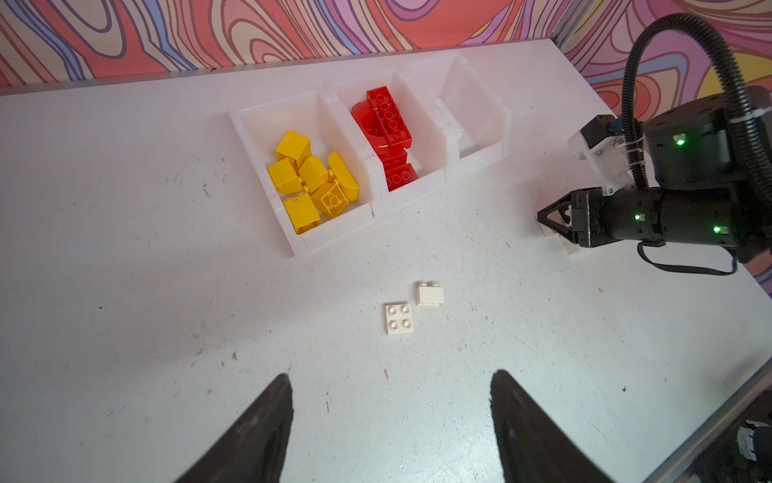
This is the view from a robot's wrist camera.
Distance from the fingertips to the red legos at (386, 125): 35.7 cm.
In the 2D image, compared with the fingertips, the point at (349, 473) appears lower.
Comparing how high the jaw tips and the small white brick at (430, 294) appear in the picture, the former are lower.
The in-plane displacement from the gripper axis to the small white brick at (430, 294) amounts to 5.6 cm to the right and 12.5 cm down.
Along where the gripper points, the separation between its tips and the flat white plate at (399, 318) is 19.0 cm.
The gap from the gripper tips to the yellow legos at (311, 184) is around 30.9 cm.
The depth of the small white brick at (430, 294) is 33.9 cm.
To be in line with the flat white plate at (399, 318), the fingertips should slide 1.6 cm to the right.
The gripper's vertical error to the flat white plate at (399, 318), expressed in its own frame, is 14.2 cm down.
